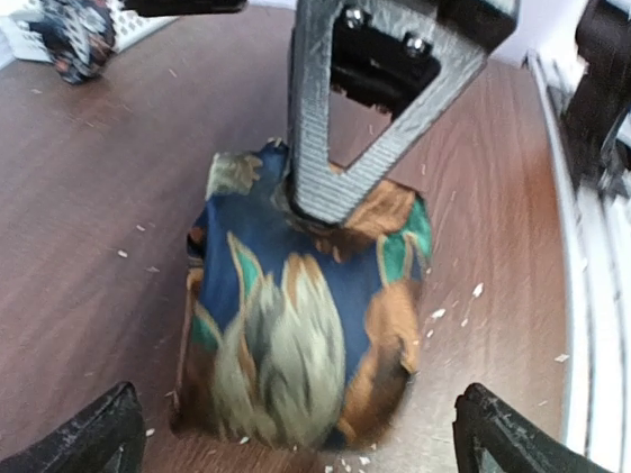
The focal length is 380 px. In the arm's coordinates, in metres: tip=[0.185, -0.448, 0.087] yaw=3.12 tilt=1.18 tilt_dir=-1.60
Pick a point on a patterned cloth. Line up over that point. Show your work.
Patterned cloth: at (299, 348)
Where the gripper would land: (299, 410)
Offset right in the picture ≈ -0.001 m
Offset up in the picture ≈ 0.005 m
Picture right, in the arm's axes = (cos(yaw), sin(yaw)) = (cos(3.12), sin(3.12)) = (-1.000, 0.022)
Picture up, in the arm's axes = (-sin(yaw), cos(yaw)) = (-0.022, -1.000)
Move = offset right × picture right + offset up × picture up = -0.001 × (-1.000, 0.022) + 0.005 × (-0.022, -1.000) = (0.001, -0.005) m
New position = tip + move = (0.185, -0.448) + (0.001, -0.005) = (0.186, -0.453) m
Distance to move = √(0.001² + (-0.005)²) = 0.005 m
Lined up before moving (within 0.02 m)? 0.005 < 0.02, so yes
